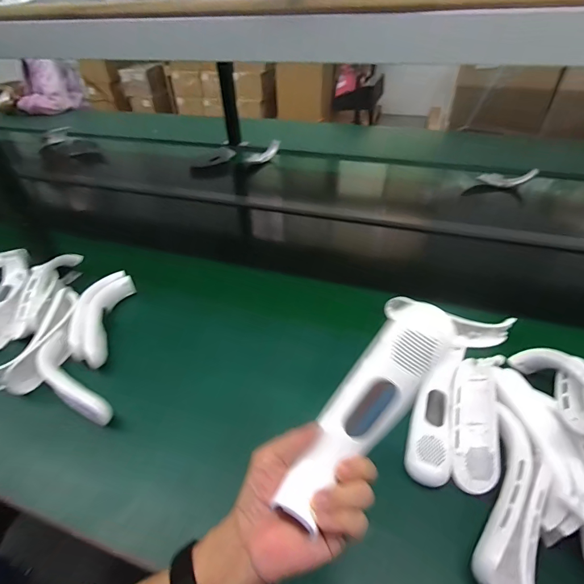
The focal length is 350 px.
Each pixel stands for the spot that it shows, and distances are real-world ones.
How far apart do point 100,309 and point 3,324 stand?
17.6cm

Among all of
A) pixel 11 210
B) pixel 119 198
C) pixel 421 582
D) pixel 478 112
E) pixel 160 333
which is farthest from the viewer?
pixel 478 112

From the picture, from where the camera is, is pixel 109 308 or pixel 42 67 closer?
pixel 109 308

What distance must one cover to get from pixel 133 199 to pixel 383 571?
1.476m

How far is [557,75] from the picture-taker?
1.385 m

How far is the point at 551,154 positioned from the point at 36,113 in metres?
2.538

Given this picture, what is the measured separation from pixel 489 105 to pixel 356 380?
1.724 metres

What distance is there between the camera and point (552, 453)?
39.8 cm

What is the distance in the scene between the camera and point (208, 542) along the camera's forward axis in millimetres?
283

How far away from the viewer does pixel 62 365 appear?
1.846 feet

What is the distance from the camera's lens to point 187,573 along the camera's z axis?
0.886ft

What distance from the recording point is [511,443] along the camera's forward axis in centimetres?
40.8

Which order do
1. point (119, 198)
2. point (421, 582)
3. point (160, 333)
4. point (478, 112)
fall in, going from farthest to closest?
point (478, 112), point (119, 198), point (160, 333), point (421, 582)

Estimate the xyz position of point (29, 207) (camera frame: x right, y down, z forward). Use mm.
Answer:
(-674, -218, 893)

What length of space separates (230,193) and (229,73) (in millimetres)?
445

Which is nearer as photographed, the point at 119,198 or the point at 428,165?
the point at 119,198

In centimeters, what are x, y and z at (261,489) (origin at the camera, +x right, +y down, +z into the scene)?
(-2.4, 15.8, 27.8)

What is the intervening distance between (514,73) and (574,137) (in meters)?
0.400

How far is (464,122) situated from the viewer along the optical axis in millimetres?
1602

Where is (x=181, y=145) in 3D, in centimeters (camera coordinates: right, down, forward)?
(-53.9, -71.6, 169.5)

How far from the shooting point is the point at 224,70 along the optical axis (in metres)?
1.230

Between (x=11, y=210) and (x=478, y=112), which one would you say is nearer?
(x=11, y=210)

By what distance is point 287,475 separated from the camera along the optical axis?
0.283 meters
